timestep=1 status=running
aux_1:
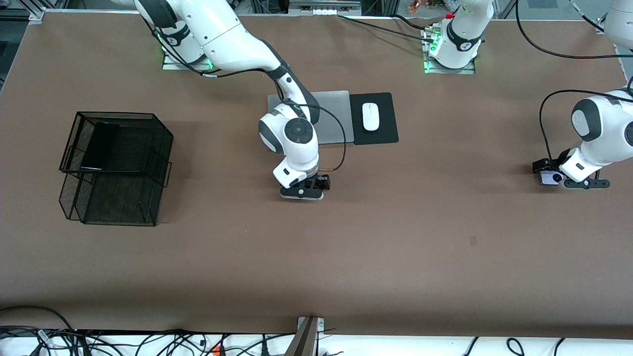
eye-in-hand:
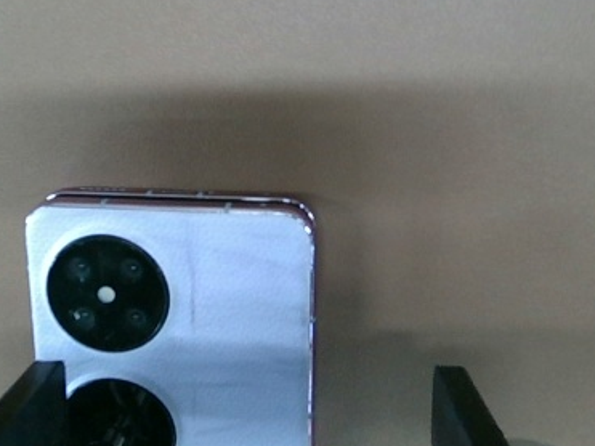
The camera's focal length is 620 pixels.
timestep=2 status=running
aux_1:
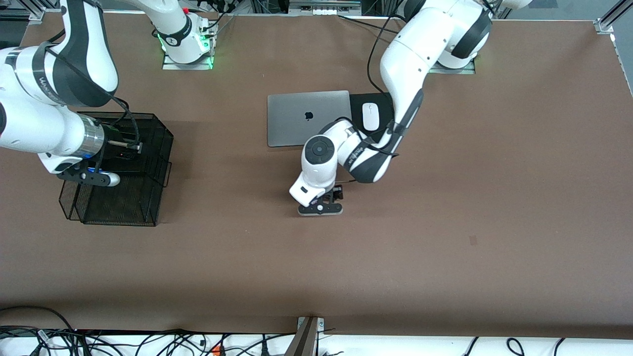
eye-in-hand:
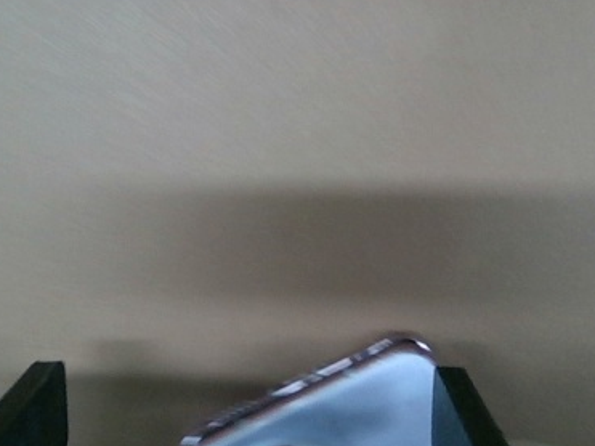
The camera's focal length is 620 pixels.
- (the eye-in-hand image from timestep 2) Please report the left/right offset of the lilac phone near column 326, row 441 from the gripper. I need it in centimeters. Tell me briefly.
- Approximately 2.0 cm right.
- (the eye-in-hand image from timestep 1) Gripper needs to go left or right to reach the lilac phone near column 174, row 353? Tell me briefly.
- It's left for the lilac phone near column 174, row 353.
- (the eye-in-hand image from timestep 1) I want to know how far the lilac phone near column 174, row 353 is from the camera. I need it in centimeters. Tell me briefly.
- It's about 15.1 cm away.
